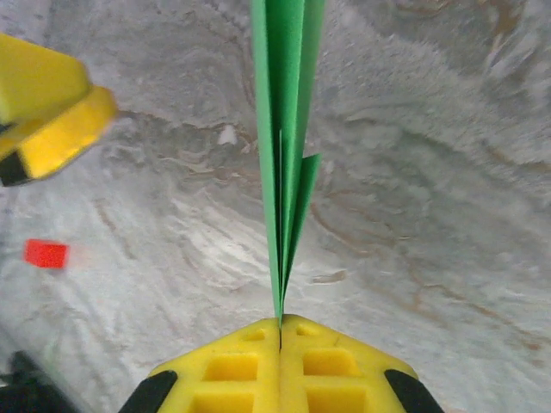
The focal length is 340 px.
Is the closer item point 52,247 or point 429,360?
point 429,360

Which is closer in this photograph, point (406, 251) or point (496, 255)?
point (496, 255)

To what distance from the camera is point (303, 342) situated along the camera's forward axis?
7.6 centimetres

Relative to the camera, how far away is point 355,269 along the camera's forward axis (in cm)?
20.2

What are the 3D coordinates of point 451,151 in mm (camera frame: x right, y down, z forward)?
(94, -30, 179)

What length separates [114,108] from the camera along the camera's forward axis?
194mm

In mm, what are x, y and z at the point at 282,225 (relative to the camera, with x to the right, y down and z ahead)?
(2, 5, 87)

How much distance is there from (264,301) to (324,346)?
0.560ft

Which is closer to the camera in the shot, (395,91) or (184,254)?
(395,91)

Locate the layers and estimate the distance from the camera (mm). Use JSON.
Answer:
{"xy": [284, 129], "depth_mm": 89}

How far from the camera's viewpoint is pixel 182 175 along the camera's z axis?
31.6cm

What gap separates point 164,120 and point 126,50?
0.503 feet

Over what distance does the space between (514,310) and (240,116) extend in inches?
8.88

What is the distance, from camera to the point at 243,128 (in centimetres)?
27.6

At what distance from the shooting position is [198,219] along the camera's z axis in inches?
11.55

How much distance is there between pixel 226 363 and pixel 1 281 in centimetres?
69.7

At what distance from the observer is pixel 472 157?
0.567 feet

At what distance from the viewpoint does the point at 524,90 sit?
16.3cm
